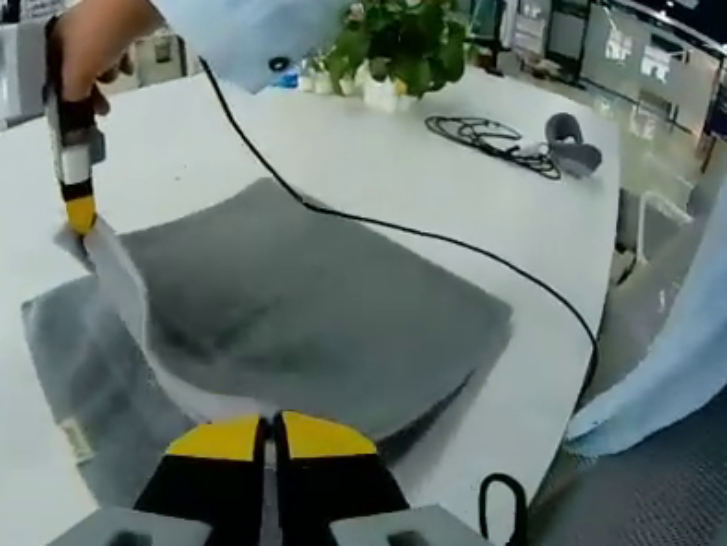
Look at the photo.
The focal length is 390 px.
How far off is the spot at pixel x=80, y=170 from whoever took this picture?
22.1 cm.
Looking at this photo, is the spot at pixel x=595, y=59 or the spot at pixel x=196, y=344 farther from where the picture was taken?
The spot at pixel x=595, y=59.
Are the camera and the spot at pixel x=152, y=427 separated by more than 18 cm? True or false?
True.
